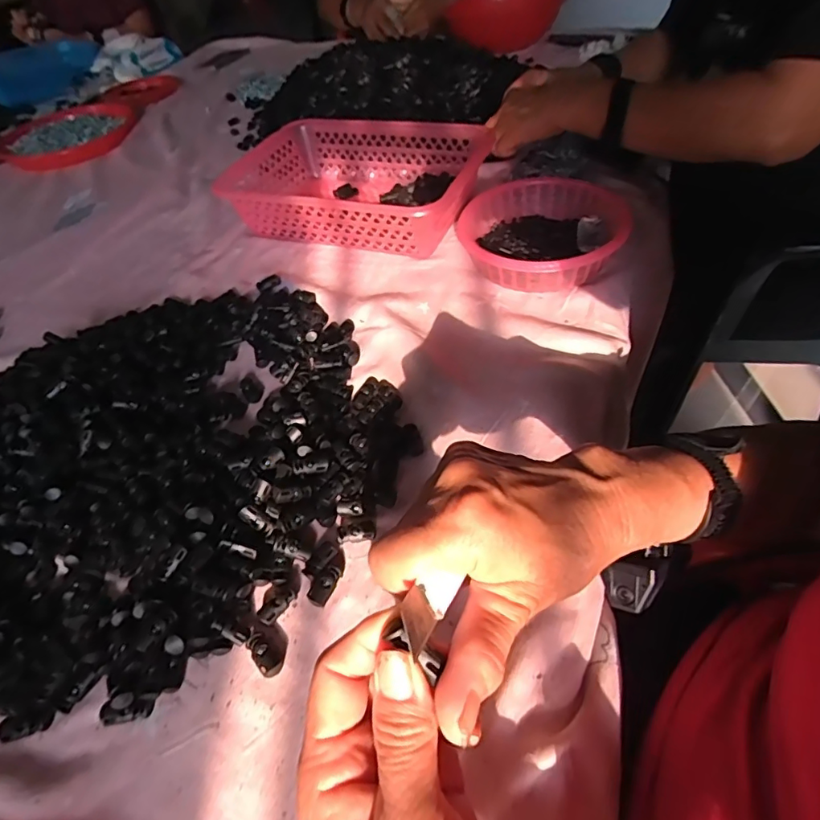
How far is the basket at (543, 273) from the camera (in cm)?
54.3
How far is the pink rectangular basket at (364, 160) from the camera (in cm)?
64.5
